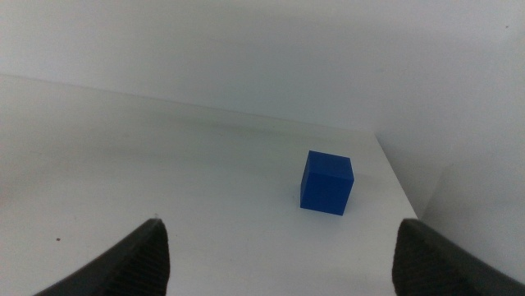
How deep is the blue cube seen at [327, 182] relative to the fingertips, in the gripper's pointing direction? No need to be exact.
Looks like 26 cm.
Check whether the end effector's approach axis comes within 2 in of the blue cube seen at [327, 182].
no
